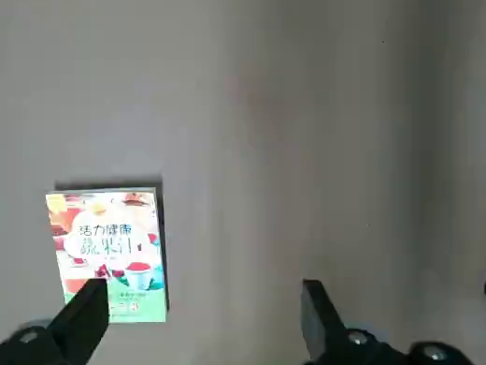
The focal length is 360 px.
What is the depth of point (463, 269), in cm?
65.4
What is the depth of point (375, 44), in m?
0.566
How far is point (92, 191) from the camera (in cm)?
56.9
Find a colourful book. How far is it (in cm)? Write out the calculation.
Pixel: (107, 254)
Opposite edges: (103, 182), (112, 322)
Size in the image = sqrt((112 - 103)^2 + (322 - 182)^2) = 140 px
Physical size: about 24.9 cm
Depth = focal length * physical size / size in the image = 360 * 24.9 / 140 = 64.0 cm
